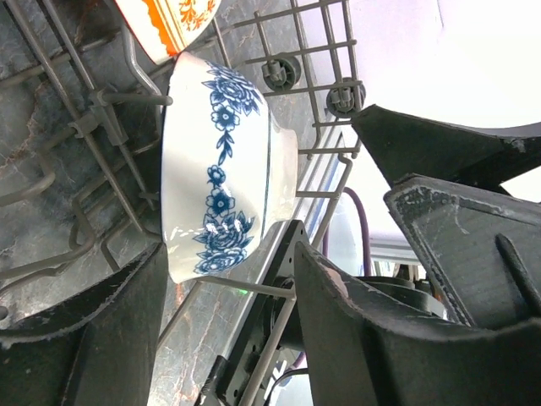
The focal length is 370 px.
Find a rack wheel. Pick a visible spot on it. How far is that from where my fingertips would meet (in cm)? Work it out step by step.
Where the fingertips would meet: pixel (229, 250), depth ≈ 14.9 cm
Rack wheel: pixel (281, 69), depth ≈ 31.0 cm
Ahead = object depth - fingertip depth = 31.0 - 14.9 = 16.1 cm
Right of the fingertips ≈ 4.3 cm
Down from the fingertips ≈ -13.3 cm
Total distance = √(ahead² + right² + down²) = √(16.1² + 4.3² + (-13.3)²) = 21.3 cm
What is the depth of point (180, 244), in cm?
14.9
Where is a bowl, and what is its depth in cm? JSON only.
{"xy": [229, 151], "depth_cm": 14.6}
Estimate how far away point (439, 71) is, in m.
0.43
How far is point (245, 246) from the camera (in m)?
0.16
